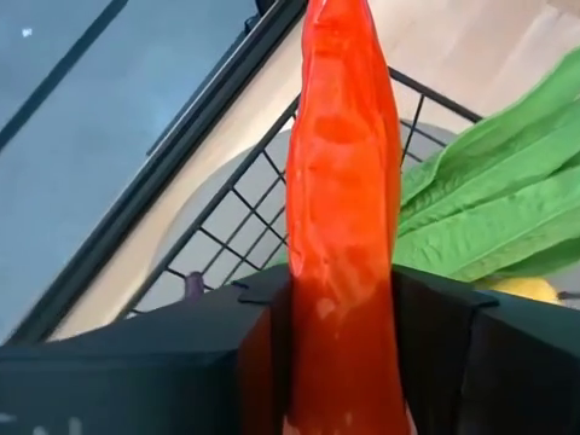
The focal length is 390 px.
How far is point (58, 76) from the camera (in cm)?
131.0
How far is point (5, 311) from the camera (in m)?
1.110
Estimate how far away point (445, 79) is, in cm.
35.3
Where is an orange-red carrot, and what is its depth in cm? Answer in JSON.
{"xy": [347, 402], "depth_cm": 8.3}
